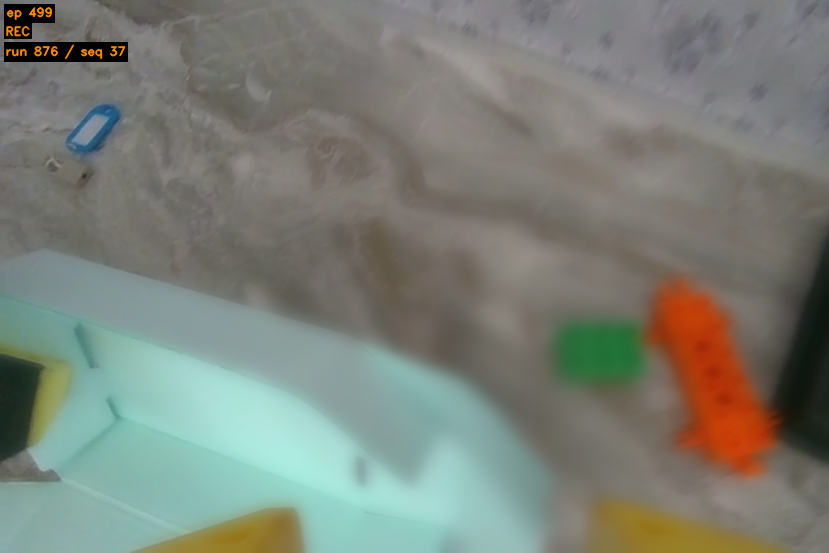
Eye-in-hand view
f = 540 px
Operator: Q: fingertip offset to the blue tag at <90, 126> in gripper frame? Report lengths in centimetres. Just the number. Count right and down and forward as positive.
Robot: (-25.8, -4.1, 35.0)
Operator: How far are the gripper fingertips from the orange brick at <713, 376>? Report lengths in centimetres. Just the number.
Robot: 26.5
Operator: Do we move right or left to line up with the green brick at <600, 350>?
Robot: right
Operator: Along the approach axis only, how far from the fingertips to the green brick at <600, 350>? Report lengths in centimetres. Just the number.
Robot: 20.4
